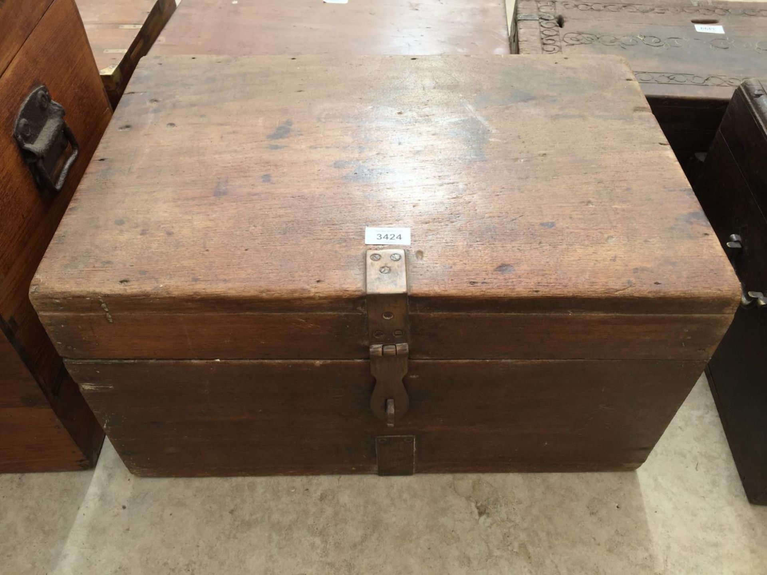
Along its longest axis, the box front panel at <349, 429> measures 57.4 cm.
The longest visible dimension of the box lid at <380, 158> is 58.8 cm.
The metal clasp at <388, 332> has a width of 3.6 cm.
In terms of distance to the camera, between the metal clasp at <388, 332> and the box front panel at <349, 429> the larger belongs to the box front panel.
